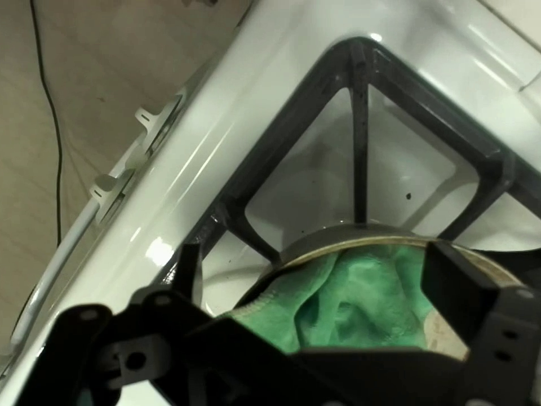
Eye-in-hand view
Query: Is the spot at (453, 130) less than 52 centimeters away from where the picture was taken? (yes/no)
Result: yes
Query: Is the distance from the camera to the white gas stove near (212, 151) smaller than the distance from the camera to the green cloth near (359, 298)? (yes/no)
Result: no
Query: Given 5 centimeters, is the spot at (118, 317) nearer the camera than that? (yes/no)
Result: no
Query: Can you tell me whether the spot at (87, 67) or the spot at (487, 216) is closer to the camera?
Result: the spot at (487, 216)
